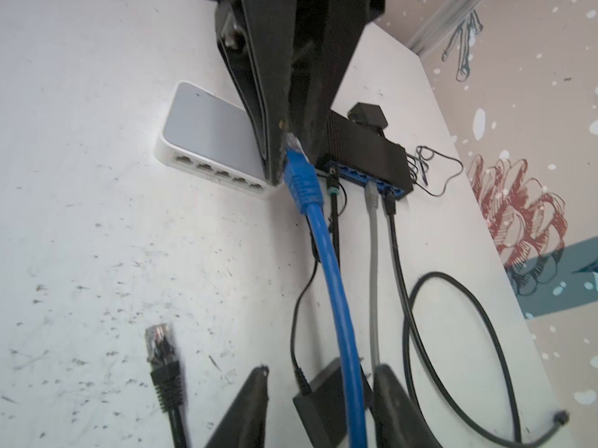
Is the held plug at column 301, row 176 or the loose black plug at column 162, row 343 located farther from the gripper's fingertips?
The loose black plug.
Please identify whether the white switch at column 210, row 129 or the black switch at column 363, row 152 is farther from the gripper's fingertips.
The black switch.
